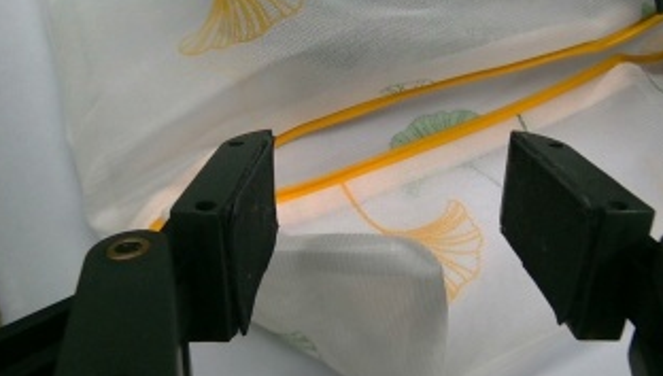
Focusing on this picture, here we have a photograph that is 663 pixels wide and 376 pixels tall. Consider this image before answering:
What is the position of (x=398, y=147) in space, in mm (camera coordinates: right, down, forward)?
(28, -17, 191)

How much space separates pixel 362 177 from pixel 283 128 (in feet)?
0.130

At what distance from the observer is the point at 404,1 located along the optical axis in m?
0.181

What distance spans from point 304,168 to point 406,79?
0.188ft

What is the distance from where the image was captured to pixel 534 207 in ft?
0.287

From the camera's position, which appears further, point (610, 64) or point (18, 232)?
point (610, 64)

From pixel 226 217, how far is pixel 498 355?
0.116 meters

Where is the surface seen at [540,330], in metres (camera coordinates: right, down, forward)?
(0.071, 0.048, 0.154)

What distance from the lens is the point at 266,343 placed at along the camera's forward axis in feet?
0.490

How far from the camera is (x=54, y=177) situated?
17.8 centimetres

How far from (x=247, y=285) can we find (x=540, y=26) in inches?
7.05

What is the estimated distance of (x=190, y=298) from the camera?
7.5 cm

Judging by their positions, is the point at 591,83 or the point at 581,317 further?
the point at 591,83

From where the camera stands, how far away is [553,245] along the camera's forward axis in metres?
0.081

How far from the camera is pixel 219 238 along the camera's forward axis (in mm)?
72

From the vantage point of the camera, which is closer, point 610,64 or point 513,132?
point 513,132

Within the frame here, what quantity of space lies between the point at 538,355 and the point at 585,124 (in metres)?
0.112

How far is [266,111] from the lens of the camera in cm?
18.9

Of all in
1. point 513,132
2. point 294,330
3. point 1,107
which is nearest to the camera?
point 513,132

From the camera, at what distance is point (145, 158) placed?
18.1 centimetres

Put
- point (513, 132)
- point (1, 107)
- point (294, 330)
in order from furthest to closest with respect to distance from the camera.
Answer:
point (1, 107), point (294, 330), point (513, 132)

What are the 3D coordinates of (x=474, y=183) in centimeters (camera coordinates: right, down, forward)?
(5.8, -0.2, 18.4)

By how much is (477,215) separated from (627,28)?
0.410ft
